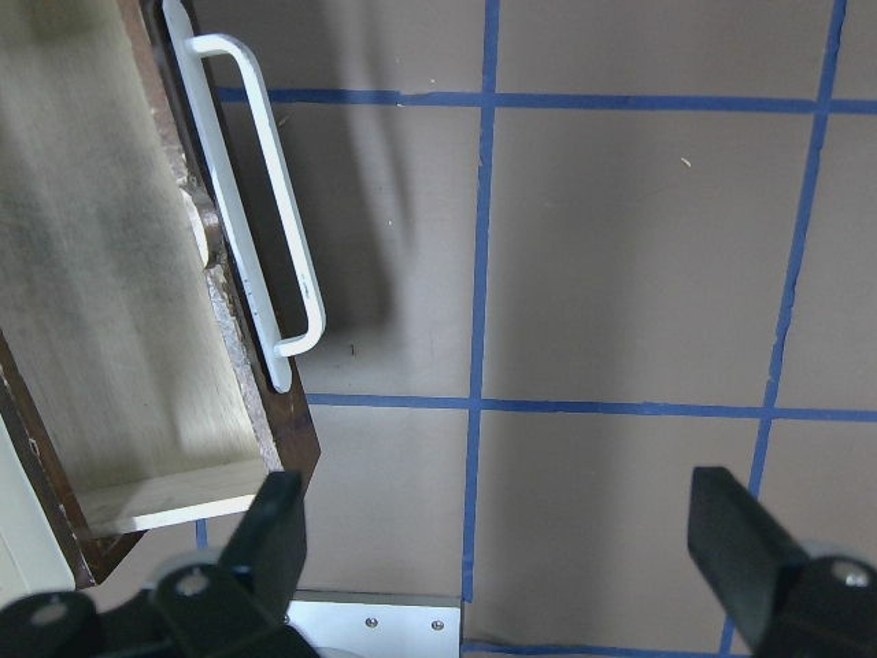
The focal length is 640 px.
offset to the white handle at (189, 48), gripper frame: Left by 5.7 in, up by 5.6 in, forward by 7.5 in
